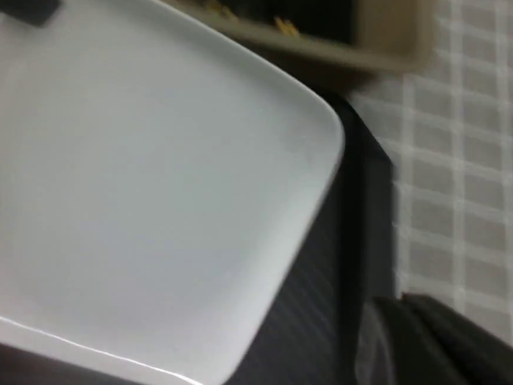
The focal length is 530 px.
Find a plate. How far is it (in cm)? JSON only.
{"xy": [139, 153], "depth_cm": 34.0}
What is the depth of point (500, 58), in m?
0.550
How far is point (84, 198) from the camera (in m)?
0.343
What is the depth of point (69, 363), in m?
0.385
